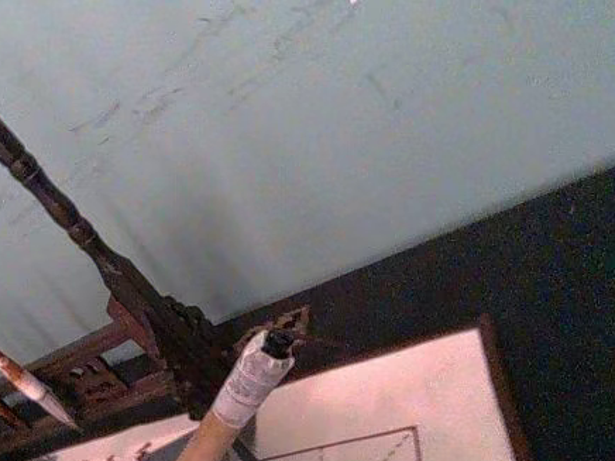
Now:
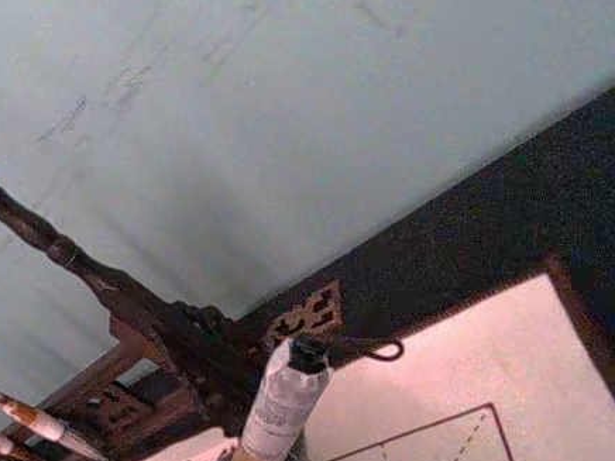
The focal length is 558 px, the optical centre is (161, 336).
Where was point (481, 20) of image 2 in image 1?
[464, 110]
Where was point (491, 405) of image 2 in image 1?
[414, 428]
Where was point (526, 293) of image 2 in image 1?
[459, 343]
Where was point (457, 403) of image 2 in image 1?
[388, 423]
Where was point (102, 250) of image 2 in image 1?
[110, 238]
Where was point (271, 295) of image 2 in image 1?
[248, 308]
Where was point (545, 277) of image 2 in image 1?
[476, 332]
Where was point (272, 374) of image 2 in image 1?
[248, 355]
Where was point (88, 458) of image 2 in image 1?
[60, 423]
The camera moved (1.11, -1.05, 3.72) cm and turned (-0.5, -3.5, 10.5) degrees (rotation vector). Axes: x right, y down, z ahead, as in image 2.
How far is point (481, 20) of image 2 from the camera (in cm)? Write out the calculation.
In image 1: (464, 110)
Lens distortion: small
Without the rotation = (464, 110) rotated by (0.5, 3.5, -10.5) degrees = (462, 40)
Disparity in y = 40 - 20 = 20 px
Pixels from centre = 40 - 336 = -296 px
Depth = (focal length · move down - pixels from centre · move ahead) / disparity = (558 · (-1.05) - (-296) · 3.72) / 20 = (-585.9 - (-1101.12)) / 20 = 515.22 / 20 = 25.8 cm
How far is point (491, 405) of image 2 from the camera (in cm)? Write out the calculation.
In image 1: (414, 428)
Lens distortion: small
Without the rotation = (414, 428) rotated by (0.5, 3.5, -10.5) degrees = (469, 374)
Disparity in y = 374 - 405 = -31 px
Pixels from centre = 374 - 336 = 38 px
Depth = (focal length · move down - pixels from centre · move ahead) / disparity = (558 · (-1.05) - 38 · 3.72) / (-31) = (-585.9 - 141.36) / (-31) = -727.26 / (-31) = 23.5 cm
